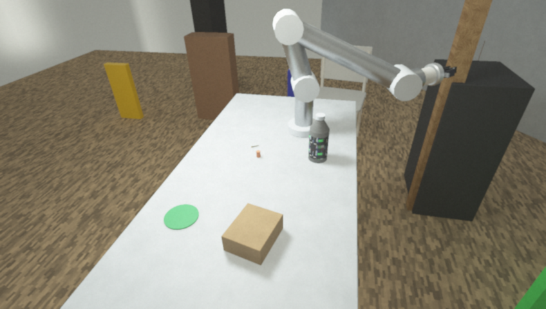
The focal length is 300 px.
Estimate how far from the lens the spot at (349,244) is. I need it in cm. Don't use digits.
seventy-five centimetres
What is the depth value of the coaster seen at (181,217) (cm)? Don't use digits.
eighty-four centimetres
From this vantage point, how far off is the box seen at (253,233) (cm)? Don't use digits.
seventy-two centimetres
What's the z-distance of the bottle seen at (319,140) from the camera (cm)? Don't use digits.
ninety-nine centimetres
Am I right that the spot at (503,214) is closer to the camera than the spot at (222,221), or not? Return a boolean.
false
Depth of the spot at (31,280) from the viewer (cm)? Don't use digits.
one hundred seventy-three centimetres
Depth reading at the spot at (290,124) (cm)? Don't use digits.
one hundred twenty-one centimetres
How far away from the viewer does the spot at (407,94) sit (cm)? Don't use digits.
one hundred two centimetres
